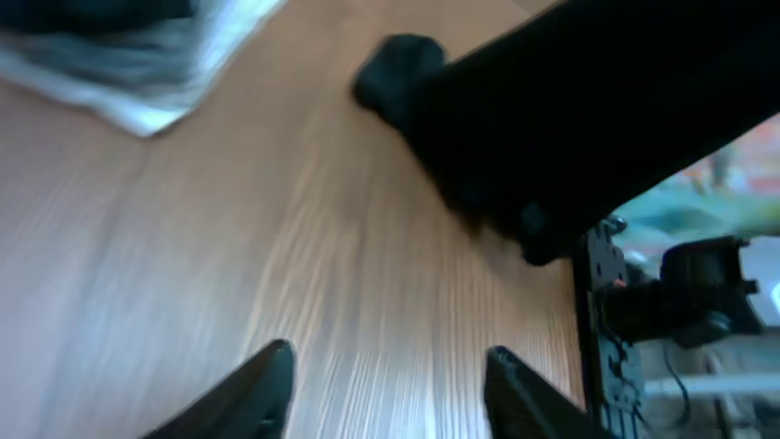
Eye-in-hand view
Prompt: The black fabric at pixel 613,90 is how far from the camera in millimetres?
Response: 313 mm.

Prompt: Determine the lateral and vertical displacement of the end effector required to align it with the black fabric at pixel 613,90 in the gripper's frame. (Unit: millimetres)
Response: Right by 177 mm, up by 27 mm.

